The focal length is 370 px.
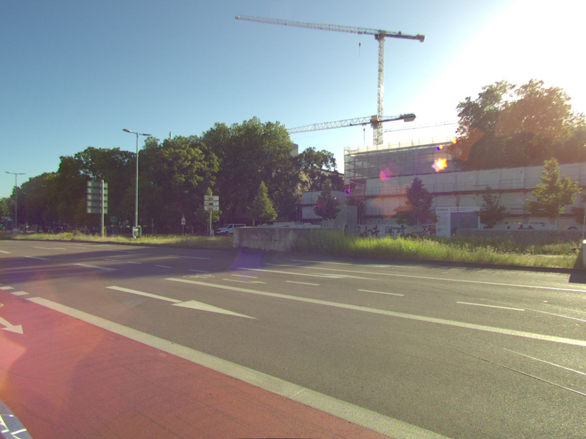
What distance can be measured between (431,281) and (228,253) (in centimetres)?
1089

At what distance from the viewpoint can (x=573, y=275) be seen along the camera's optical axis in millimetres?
9645

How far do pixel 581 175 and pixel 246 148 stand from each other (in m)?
56.8

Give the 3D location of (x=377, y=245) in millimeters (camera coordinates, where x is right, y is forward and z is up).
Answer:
(3207, 14123, -959)

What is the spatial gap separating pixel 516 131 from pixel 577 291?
50204 mm

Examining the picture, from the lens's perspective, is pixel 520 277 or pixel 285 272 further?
pixel 285 272

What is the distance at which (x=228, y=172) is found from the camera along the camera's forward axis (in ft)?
229

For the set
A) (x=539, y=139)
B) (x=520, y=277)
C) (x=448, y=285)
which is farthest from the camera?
(x=539, y=139)

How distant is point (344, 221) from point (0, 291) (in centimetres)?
3921

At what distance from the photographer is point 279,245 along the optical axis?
1683 centimetres

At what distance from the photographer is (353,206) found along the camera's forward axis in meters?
53.2

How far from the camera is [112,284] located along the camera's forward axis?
29.8 ft

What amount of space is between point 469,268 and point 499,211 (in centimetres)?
3459

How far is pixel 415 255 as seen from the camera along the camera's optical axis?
13005 millimetres

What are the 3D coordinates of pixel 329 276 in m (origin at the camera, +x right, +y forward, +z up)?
(0.95, 9.79, -1.48)

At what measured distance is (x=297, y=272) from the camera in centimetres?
1058

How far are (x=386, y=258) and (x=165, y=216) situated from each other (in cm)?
5582

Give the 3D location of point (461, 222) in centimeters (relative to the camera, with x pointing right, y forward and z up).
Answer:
(2046, 4526, -36)

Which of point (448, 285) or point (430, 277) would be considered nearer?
point (448, 285)

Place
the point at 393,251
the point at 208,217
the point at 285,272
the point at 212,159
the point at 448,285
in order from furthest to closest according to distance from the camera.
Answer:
the point at 212,159 > the point at 208,217 > the point at 393,251 > the point at 285,272 > the point at 448,285

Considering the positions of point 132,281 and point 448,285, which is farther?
point 132,281

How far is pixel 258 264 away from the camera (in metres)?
13.0

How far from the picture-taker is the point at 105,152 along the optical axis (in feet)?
239
